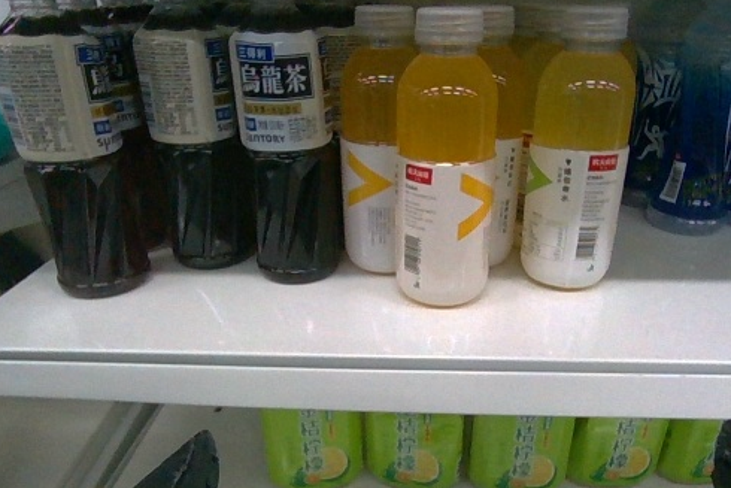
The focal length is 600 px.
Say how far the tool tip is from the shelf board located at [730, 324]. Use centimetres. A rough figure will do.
Roughly 37 cm
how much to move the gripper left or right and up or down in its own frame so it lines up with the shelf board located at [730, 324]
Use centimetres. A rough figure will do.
21 cm to the right and 14 cm down
